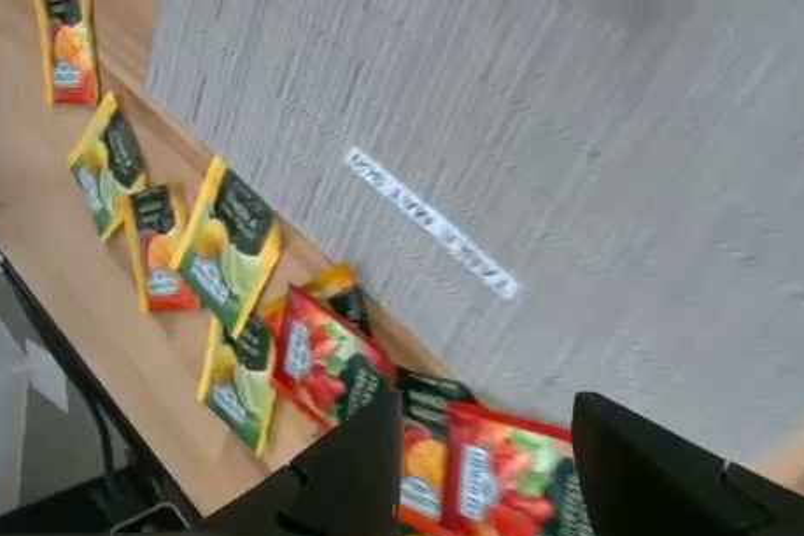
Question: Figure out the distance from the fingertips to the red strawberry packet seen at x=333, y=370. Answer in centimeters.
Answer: 17.4 centimeters

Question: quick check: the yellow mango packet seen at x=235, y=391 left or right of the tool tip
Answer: left

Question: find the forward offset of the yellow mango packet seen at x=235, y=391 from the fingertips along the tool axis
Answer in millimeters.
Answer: 201 millimeters

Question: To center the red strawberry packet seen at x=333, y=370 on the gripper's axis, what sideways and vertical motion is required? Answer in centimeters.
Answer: left: 6.3 centimeters, down: 6.3 centimeters

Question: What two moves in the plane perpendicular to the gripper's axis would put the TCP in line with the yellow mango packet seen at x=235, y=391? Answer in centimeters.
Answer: left: 13.3 centimeters, down: 10.2 centimeters

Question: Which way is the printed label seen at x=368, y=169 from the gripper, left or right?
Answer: left

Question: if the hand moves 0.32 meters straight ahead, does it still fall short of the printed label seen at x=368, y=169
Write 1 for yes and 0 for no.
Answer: 0

